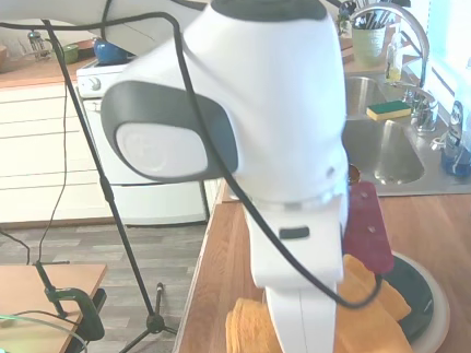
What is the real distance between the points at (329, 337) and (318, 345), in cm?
1.3
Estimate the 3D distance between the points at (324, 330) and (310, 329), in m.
0.009
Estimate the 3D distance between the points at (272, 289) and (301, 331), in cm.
3.8
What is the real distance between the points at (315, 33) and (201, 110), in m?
0.082
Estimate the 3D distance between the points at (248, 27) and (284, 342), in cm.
22.2
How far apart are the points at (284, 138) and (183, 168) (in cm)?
7.4
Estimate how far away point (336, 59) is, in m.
0.260
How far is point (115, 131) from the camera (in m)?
0.293
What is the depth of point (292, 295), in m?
0.303
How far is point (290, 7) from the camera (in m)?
0.242
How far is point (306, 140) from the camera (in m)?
0.273
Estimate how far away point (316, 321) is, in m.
0.303
